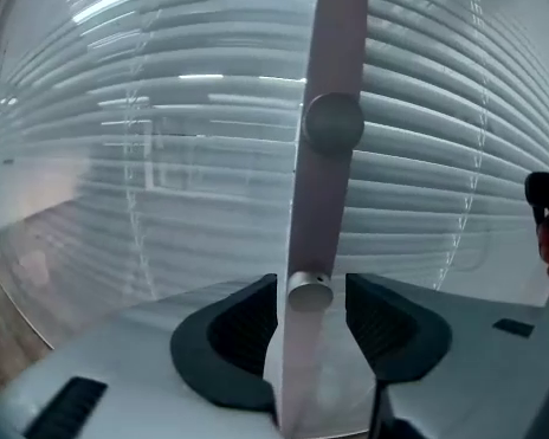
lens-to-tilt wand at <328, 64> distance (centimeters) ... 6.9
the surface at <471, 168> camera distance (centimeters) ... 11.4
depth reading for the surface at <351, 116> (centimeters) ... 7.2
